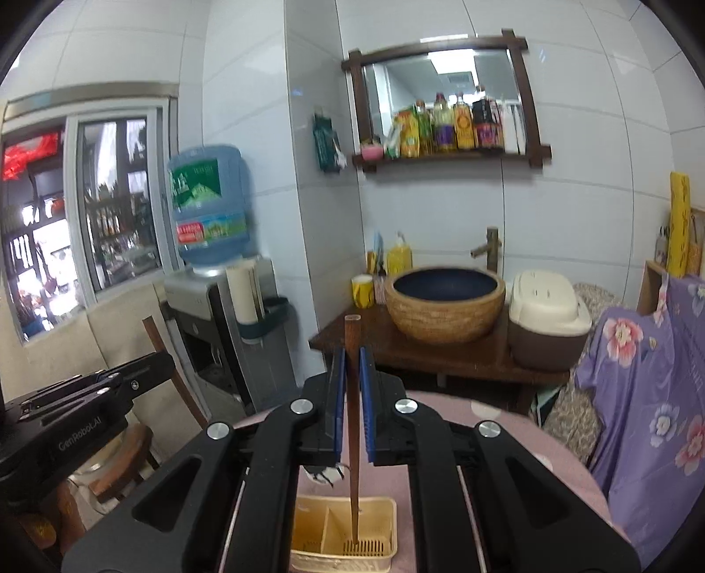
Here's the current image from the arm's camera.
### From the camera, how far is the surface at (223, 127)? Roughly is fine.
about 83 cm

### Is the surface at (239, 309) more than 130 cm from where the picture was taken? Yes or no?
no

### What is the distance between the camera and the surface at (145, 367)? Roughly is fine.
about 12 cm

### Depth reading at the surface at (363, 281)? Roughly is fine.
about 105 cm

### Given the surface at (294, 219) and the surface at (370, 301), return the one closer to the camera.
the surface at (294, 219)

